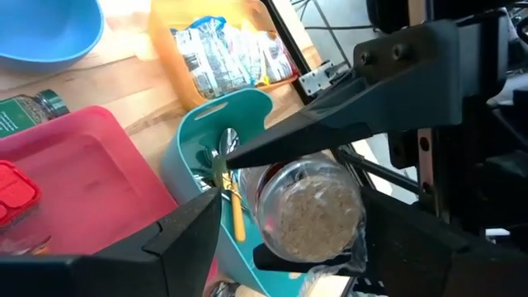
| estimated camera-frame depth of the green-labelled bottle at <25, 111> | 11 inches. |
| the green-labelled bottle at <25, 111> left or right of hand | Left. |
